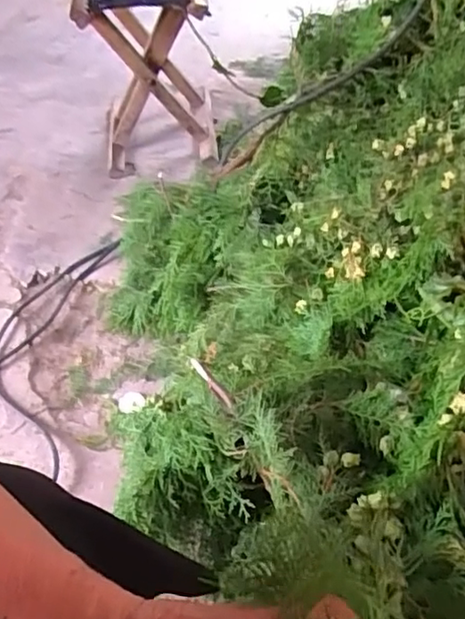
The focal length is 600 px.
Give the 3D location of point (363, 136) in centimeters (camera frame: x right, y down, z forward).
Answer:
(17.5, -22.9, 84.2)

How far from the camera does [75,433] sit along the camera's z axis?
87.9 cm

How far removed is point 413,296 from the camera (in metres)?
0.698

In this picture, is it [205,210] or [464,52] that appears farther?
[205,210]

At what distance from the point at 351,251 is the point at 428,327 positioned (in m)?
0.140

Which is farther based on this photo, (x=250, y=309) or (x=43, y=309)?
(x=43, y=309)

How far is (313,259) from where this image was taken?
31.51 inches

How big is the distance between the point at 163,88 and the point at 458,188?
30.45 inches

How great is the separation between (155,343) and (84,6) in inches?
24.44

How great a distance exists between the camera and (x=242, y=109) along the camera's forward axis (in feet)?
4.656

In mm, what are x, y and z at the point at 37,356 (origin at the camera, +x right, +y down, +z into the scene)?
(-322, 79, 983)

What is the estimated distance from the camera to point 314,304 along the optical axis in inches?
30.37

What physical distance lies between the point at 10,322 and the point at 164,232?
12.31 inches

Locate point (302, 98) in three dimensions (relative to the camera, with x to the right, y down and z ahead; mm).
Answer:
(92, -276, 835)

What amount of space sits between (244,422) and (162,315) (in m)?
0.452

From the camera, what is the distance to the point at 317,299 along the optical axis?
76.9 centimetres

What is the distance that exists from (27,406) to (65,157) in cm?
67.6

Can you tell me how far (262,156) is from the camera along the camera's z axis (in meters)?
0.955

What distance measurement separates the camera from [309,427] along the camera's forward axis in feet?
1.984

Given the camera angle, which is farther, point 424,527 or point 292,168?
point 292,168

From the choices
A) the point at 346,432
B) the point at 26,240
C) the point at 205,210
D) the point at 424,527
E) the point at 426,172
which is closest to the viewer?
the point at 424,527

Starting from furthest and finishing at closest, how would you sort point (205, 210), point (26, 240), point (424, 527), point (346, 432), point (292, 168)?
point (26, 240) → point (205, 210) → point (292, 168) → point (346, 432) → point (424, 527)

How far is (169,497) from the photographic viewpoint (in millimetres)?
611
